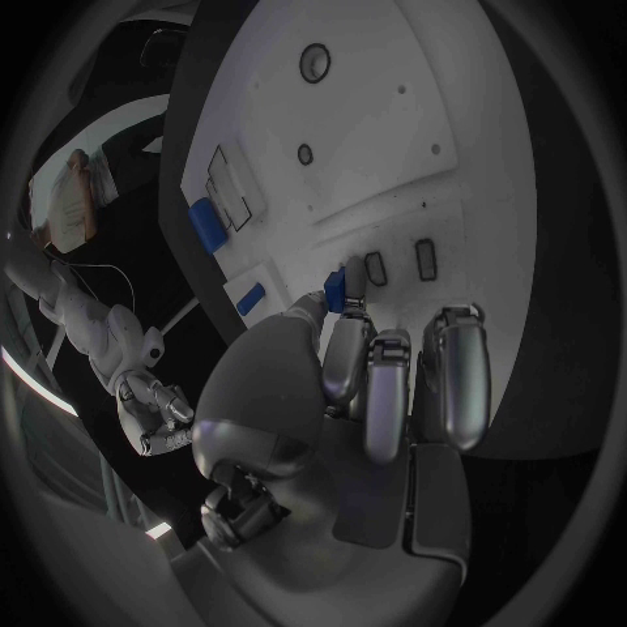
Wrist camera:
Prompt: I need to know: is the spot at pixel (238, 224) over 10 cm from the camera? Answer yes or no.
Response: Yes

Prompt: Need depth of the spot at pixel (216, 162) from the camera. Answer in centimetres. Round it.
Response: Roughly 13 cm from the viewpoint.

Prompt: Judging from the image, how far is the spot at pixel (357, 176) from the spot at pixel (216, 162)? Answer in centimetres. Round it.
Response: Somewhere around 14 cm.

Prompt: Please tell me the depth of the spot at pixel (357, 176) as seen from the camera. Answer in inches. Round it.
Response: About 4 in.

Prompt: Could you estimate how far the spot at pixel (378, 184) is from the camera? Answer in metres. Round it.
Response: I'd say 0.09 m.

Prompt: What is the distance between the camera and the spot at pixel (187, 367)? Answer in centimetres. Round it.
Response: It's about 104 cm away.

